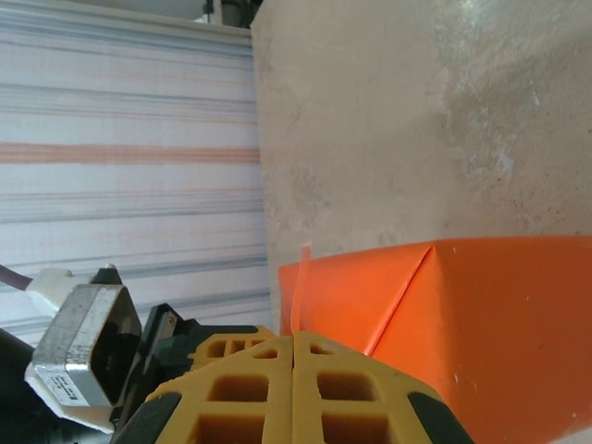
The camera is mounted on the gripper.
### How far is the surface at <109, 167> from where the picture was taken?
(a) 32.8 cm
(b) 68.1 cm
(b)

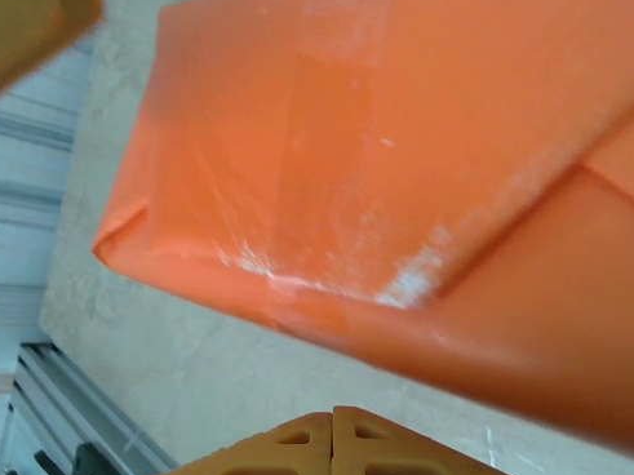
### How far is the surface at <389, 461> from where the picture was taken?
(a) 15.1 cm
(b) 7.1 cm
(b)

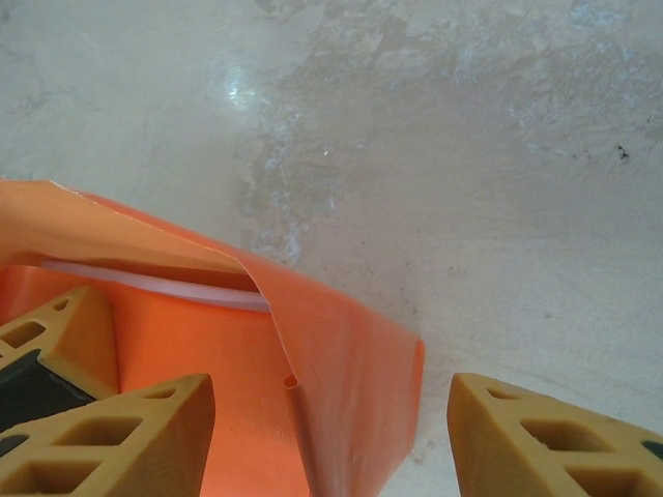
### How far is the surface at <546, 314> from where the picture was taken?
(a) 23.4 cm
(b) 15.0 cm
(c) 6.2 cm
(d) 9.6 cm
(a)

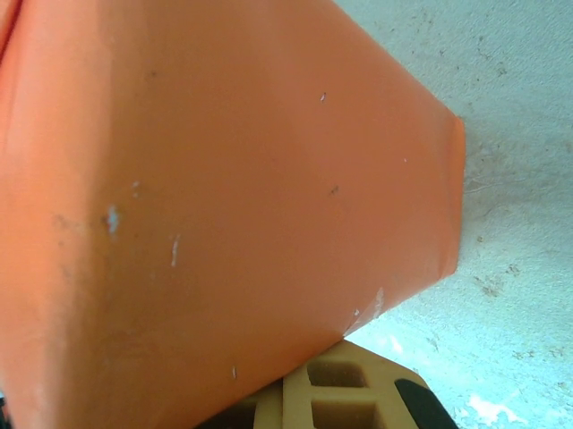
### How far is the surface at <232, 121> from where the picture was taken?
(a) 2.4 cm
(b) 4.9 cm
(b)

